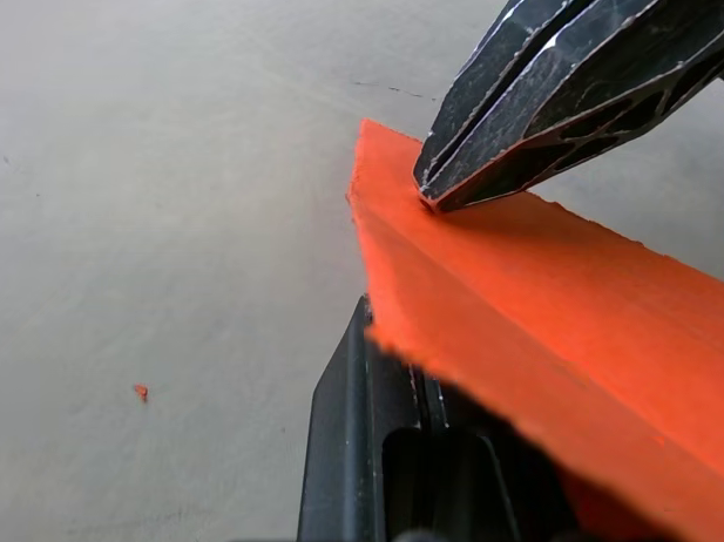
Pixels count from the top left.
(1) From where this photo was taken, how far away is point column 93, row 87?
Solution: Roughly 5.4 in
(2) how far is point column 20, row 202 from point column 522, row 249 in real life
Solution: Roughly 4.8 in
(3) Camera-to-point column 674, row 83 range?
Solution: Roughly 2.7 in
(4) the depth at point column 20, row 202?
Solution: Roughly 4.6 in
